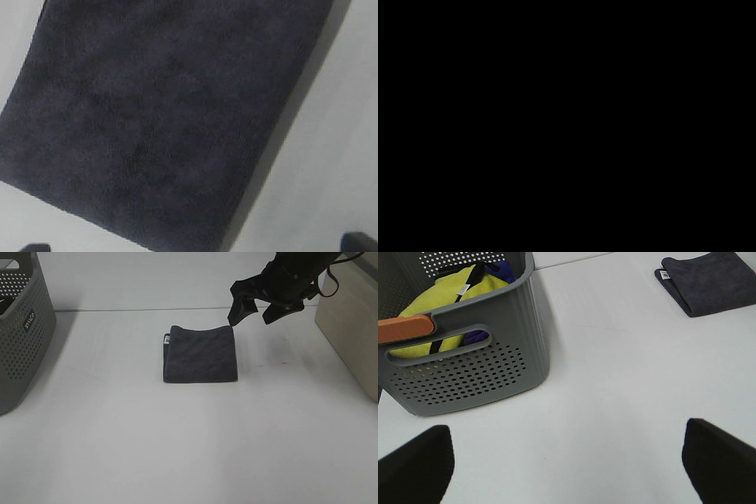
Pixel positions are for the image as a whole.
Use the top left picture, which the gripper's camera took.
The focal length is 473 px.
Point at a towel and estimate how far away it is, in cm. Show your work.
Position in the image: (162, 100)
Opposite edges: (38, 20), (273, 127)
Span in pixels = sqrt((273 - 38)^2 + (127 - 20)^2) = 258 px
Actual span: about 13.6 cm
Depth = focal length * actual span / span in pixels = 473 * 13.6 / 258 = 24.9 cm
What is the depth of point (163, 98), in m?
0.239
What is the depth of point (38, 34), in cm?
25.2
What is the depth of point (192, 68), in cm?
23.6
